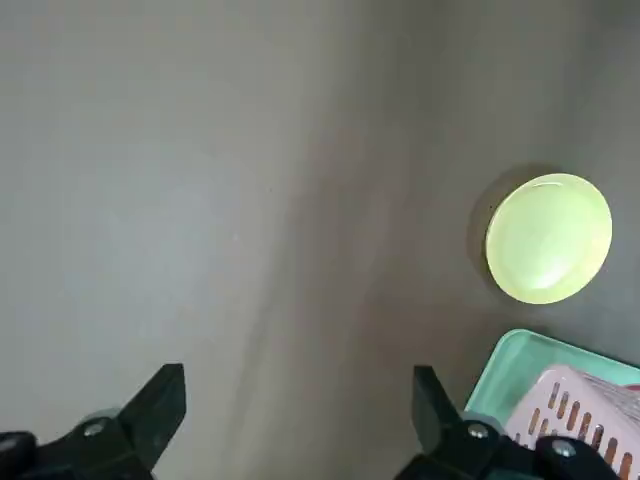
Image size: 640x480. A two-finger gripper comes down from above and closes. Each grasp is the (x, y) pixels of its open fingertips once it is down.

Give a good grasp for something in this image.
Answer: [[559, 199], [571, 168]]

